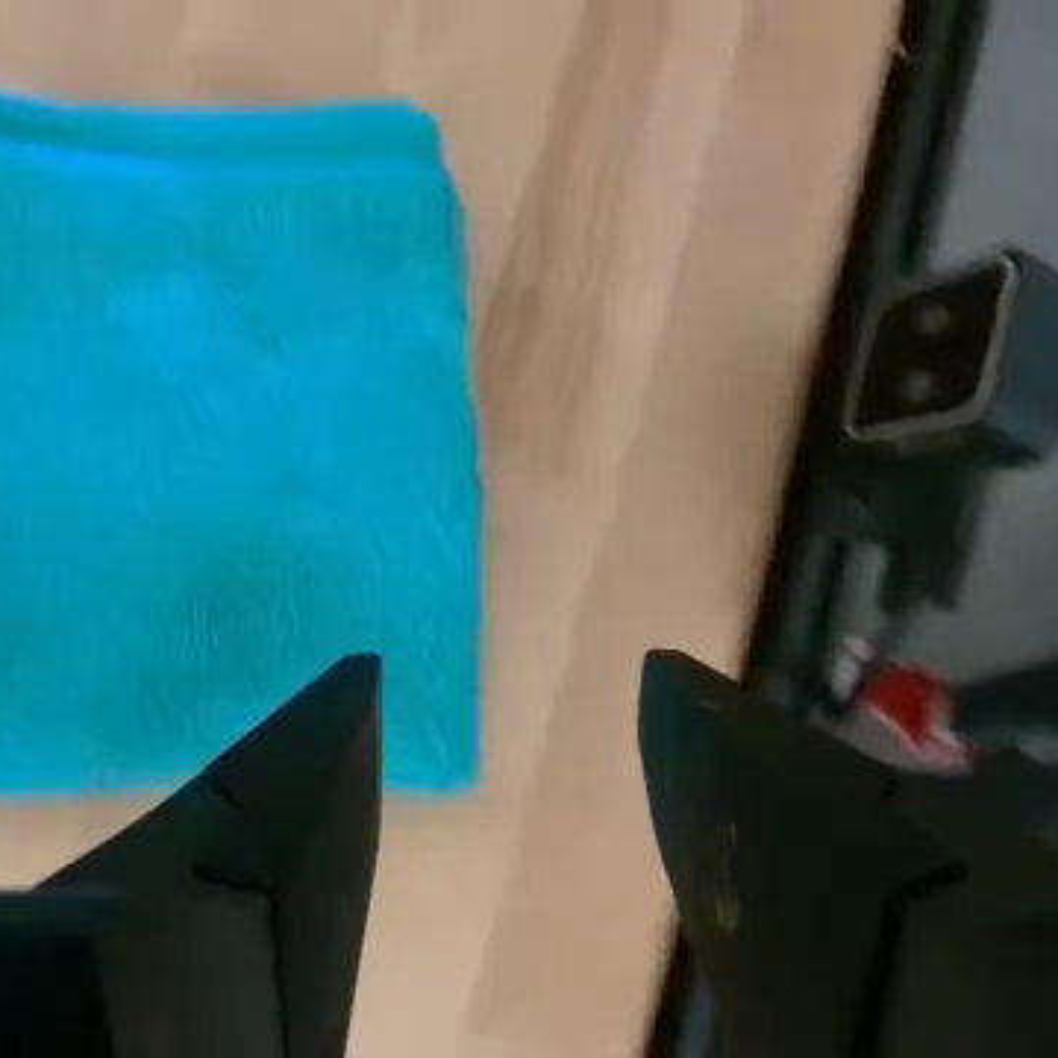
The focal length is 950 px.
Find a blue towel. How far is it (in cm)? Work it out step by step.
Pixel: (130, 486)
Endpoints: (97, 789), (130, 108)
Apparent size = √((130 - 97)² + (789 - 108)²) = 682 px
Physical size ≈ 15.3 cm
Depth = focal length · physical size / apparent size = 950 · 15.3 / 682 = 21.3 cm
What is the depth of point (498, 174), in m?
0.249
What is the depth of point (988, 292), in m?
0.223
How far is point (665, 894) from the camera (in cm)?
24.4
